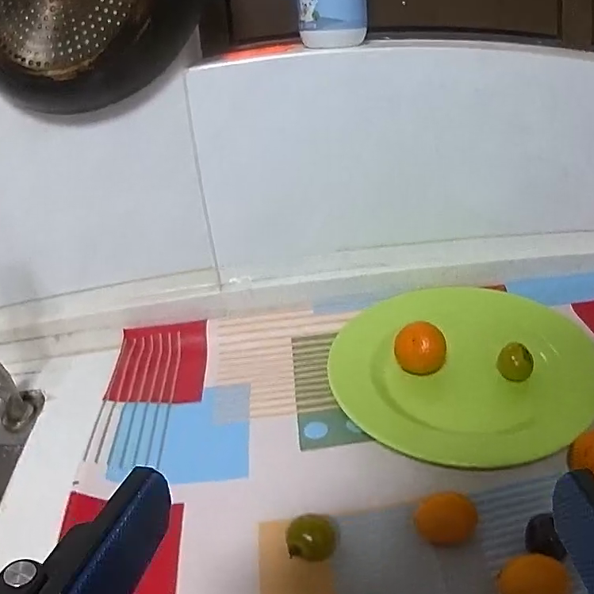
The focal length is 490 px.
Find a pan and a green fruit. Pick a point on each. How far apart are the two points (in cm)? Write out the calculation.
Pan: at (105, 0), depth ≈ 25.5 cm
Green fruit: at (312, 533), depth ≈ 24.8 cm
Gap across the image ≈ 38.5 cm
Depth gap = 25.5 − 24.8 = 0.7 cm
Distance = √(gap across the image² + depth gap²) = √(38.5² + 0.7²) = 38.5 cm
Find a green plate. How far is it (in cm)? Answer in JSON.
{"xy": [461, 415], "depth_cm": 34.3}
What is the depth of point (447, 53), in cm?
36.0
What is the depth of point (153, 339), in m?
0.43
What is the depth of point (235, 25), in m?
0.38
